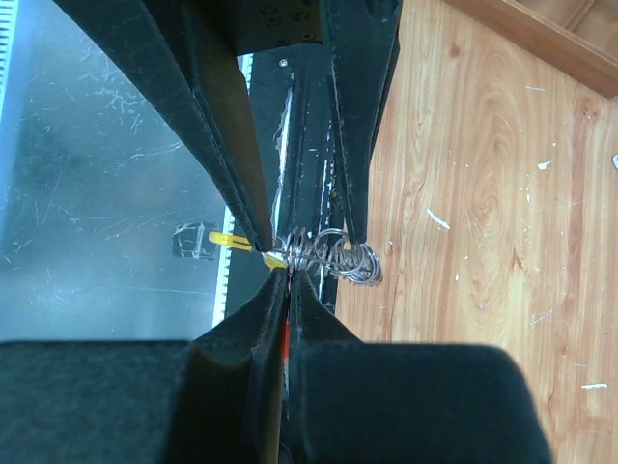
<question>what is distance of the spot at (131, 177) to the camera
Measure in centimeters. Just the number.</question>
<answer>48.8</answer>
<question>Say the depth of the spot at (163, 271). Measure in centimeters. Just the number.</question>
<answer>47.4</answer>
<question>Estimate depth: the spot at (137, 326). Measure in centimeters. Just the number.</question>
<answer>47.3</answer>
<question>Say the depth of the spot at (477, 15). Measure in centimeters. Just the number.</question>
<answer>45.1</answer>
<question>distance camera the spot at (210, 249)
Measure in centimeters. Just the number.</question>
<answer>47.0</answer>
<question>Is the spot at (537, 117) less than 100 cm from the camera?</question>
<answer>yes</answer>
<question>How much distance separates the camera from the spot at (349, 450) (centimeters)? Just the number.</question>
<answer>2.8</answer>
